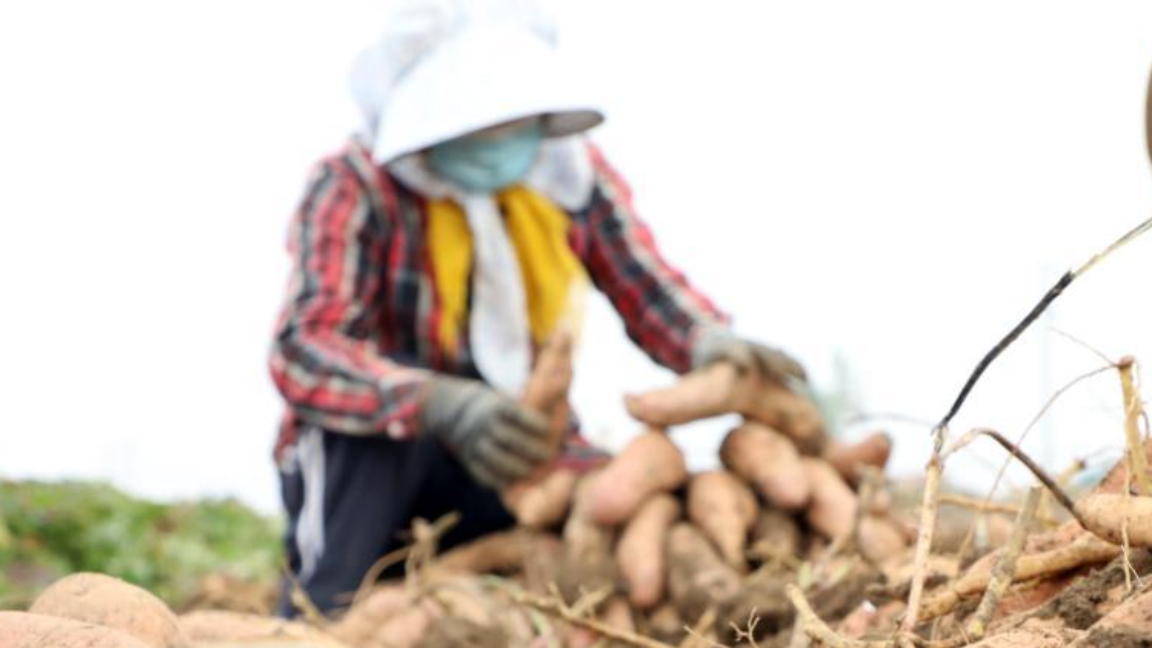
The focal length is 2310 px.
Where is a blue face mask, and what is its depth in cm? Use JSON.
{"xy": [488, 157], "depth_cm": 333.8}
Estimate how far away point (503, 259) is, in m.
3.41
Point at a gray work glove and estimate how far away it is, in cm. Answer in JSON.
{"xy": [486, 430], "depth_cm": 311.5}
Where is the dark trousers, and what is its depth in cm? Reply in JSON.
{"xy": [369, 508], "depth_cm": 338.8}
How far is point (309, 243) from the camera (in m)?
3.37
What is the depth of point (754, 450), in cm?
308.0
